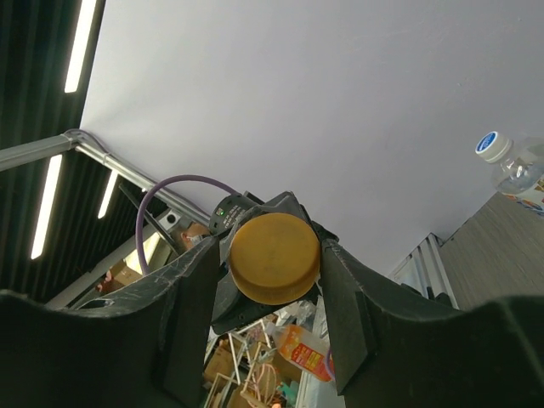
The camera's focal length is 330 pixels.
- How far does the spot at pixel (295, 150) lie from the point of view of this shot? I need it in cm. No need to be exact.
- The depth is 78 cm.
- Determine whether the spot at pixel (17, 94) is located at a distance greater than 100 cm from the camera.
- yes
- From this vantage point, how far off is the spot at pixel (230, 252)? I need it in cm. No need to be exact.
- It's 14 cm away.
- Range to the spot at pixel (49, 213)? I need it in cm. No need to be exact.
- It's 313 cm away.
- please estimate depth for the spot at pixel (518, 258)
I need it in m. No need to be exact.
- 0.50 m, roughly.
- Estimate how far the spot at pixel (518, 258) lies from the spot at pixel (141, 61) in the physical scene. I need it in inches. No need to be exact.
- That's roughly 34 in.
